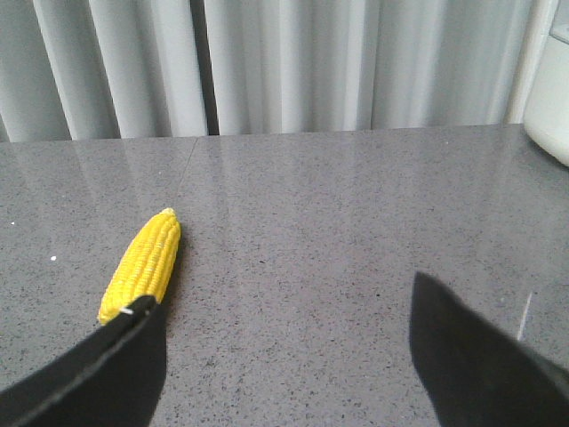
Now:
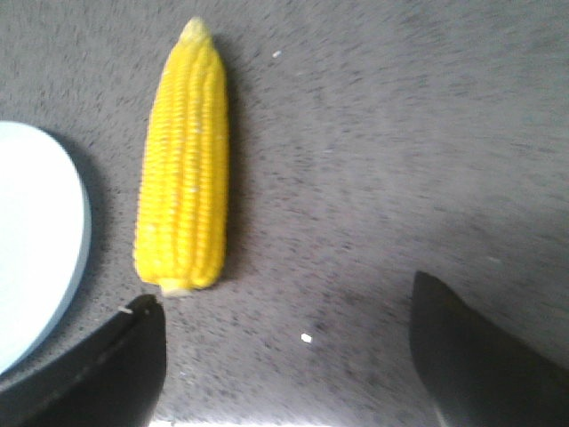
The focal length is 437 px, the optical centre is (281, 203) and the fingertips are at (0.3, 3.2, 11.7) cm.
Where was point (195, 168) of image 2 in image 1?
[155, 261]
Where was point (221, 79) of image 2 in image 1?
[179, 234]
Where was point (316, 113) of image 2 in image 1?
[230, 261]
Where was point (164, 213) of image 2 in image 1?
[129, 276]
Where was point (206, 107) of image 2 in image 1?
[168, 240]
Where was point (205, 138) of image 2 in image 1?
[163, 252]
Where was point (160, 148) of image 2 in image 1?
[135, 250]
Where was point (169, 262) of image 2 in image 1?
[126, 299]
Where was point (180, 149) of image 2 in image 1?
[148, 251]
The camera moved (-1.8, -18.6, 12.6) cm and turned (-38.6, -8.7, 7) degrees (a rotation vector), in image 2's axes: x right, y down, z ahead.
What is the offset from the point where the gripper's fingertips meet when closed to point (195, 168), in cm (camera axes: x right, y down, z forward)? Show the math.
Match in image 1: (155, 261)
Lens distortion: small
Without the rotation = (155, 261) rotated by (38.6, 8.7, -7) degrees = (203, -42)
Parallax in y = -42 - 168 = -210 px
Pixels from centre = -42 - 203 = -245 px
Depth = (focal length * move down - pixels from centre * move ahead) / parallax = (437 * (-18.6) - (-245) * 12.6) / (-210) = (-8128.2 - (-3087)) / (-210) = -5041.2 / (-210) = 24.0 cm
Right of the camera = (x - centre x) * depth / focal length = (195 - 281) * 24.0 / 437 = -4.7 cm
Down from the camera = (y - centre y) * depth / focal length = (168 - 203) * 24.0 / 437 = -1.9 cm
From the fingertips = (right, down, depth) - fingertips = (-4.7, -1.9, 24.0) - (0.3, 3.2, 11.7) = (-5.0, -5.1, 12.3) cm
If I closed now, would that point be between the fingertips? no
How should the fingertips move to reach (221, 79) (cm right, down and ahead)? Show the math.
Match in image 1: (179, 234)
Lens distortion: small
Without the rotation = (179, 234) rotated by (38.6, 8.7, -7) degrees = (221, -82)
Parallax in y = -82 - 79 = -161 px
Pixels from centre = -82 - 203 = -285 px
Depth = (focal length * move down - pixels from centre * move ahead) / parallax = (437 * (-18.6) - (-285) * 12.6) / (-161) = (-8128.2 - (-3591)) / (-161) = -4537.2 / (-161) = 28.2 cm
Right of the camera = (x - centre x) * depth / focal length = (221 - 281) * 28.2 / 437 = -3.9 cm
Down from the camera = (y - centre y) * depth / focal length = (79 - 203) * 28.2 / 437 = -8.0 cm
From the fingertips = (right, down, depth) - fingertips = (-3.9, -8.0, 28.2) - (0.3, 3.2, 11.7) = (-4.2, -11.2, 16.5) cm
If I closed now, would that point be between the fingertips? no
